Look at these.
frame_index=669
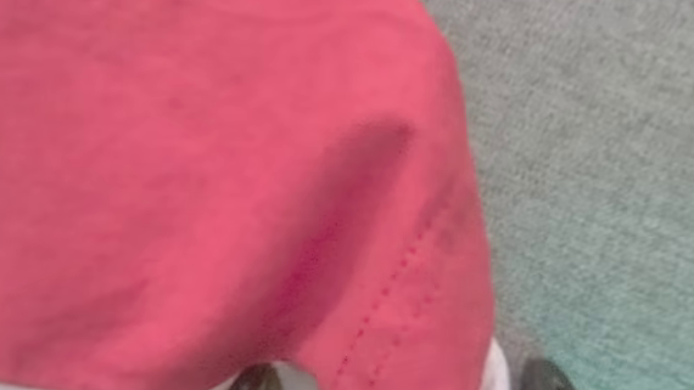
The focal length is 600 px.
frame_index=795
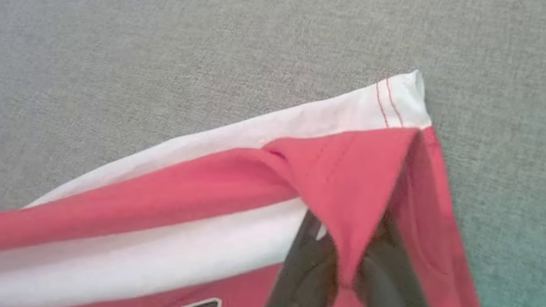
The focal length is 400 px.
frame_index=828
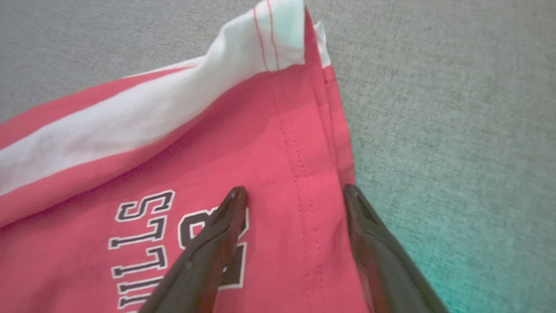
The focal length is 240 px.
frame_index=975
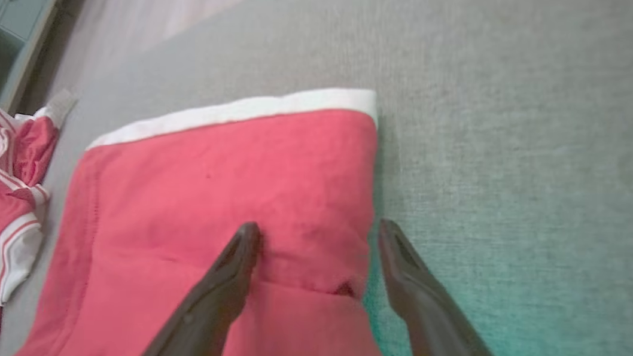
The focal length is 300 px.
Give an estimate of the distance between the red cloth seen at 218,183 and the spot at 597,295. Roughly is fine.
15 centimetres
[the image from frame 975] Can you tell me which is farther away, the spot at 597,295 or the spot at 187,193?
The spot at 187,193
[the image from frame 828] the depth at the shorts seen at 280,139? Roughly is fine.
11 centimetres
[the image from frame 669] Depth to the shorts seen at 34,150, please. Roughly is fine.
10 centimetres
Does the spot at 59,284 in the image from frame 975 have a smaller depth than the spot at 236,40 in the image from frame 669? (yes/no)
No
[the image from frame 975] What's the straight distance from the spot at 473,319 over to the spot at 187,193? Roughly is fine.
13 centimetres
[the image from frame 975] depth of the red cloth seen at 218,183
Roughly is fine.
13 centimetres
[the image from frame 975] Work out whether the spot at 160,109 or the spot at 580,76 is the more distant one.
The spot at 160,109
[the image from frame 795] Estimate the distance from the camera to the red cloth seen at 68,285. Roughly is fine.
15 centimetres
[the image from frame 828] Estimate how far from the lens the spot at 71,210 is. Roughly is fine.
11 centimetres
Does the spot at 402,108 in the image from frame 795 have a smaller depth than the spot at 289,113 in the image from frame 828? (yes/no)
No
